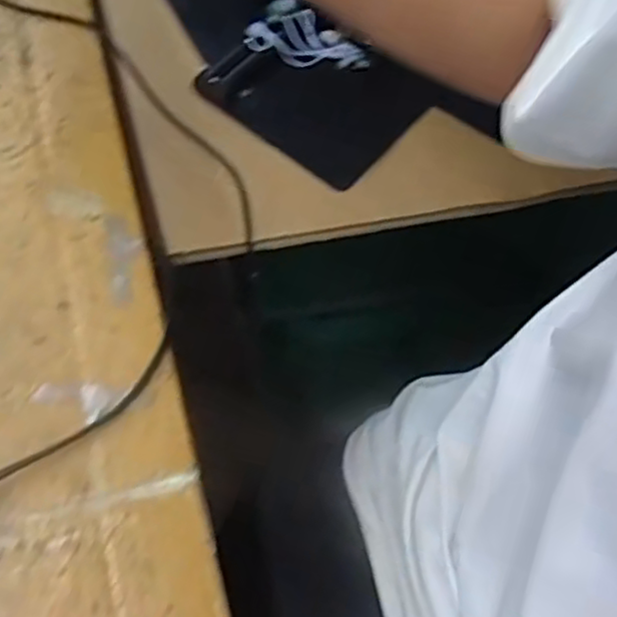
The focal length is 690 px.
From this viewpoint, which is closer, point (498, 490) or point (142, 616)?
point (142, 616)

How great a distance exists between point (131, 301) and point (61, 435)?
75 mm

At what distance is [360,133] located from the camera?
1.643 ft

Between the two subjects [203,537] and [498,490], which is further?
[498,490]

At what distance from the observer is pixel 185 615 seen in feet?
0.897

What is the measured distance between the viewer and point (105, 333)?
324mm

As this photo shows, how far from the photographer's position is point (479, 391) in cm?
39.9

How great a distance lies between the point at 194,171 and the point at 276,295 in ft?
1.275

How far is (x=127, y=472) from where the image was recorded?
0.296 metres

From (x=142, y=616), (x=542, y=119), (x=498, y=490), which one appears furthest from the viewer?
(x=498, y=490)

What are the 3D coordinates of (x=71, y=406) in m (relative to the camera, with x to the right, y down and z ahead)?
(-0.110, 0.045, 0.304)

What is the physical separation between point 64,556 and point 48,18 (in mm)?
329

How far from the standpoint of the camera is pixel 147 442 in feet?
0.998

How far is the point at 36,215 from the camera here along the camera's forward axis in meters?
0.351

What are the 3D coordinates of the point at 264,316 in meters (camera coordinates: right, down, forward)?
(-0.057, 0.009, 0.800)

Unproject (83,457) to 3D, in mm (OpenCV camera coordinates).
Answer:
(-101, 66, 294)

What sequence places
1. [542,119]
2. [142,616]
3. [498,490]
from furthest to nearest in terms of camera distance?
[498,490]
[542,119]
[142,616]

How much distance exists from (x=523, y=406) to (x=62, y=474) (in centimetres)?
22.2

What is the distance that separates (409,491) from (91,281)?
0.712 feet

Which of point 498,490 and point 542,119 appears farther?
point 498,490

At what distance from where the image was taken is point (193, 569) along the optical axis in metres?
0.283

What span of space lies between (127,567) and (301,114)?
32.9cm

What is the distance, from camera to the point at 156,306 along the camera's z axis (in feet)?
1.110
